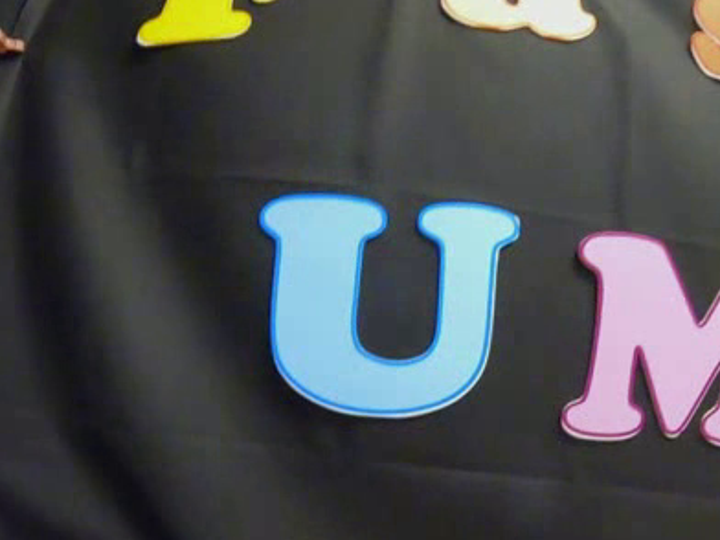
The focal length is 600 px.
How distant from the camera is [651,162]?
74.8 cm

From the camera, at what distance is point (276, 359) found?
2.416 feet

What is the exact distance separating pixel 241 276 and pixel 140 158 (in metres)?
0.260

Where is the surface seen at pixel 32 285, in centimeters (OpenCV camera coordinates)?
(-47.4, 0.2, 76.6)

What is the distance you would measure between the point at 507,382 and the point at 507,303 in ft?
0.373

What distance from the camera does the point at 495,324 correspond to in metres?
0.725

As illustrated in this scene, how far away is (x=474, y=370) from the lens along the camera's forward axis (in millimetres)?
716

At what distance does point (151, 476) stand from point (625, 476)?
0.635m

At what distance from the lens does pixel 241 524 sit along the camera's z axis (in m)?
0.688

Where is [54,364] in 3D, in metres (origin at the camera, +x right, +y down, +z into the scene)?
(-0.434, 0.131, 0.745)

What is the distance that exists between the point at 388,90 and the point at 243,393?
1.674 feet

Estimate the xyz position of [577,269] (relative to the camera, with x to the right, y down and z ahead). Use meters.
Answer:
(0.280, -0.011, 0.730)

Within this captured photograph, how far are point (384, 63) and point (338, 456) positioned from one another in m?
0.622

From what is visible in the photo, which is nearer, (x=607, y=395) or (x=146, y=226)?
(x=607, y=395)

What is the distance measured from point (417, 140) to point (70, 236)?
498 mm

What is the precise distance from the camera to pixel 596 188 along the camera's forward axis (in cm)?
75.0

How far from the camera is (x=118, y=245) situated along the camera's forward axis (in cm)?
76.7

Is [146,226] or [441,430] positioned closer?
[441,430]

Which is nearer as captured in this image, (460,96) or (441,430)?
(441,430)

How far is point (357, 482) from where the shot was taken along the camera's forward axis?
701 mm

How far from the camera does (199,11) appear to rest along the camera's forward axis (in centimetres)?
84.6
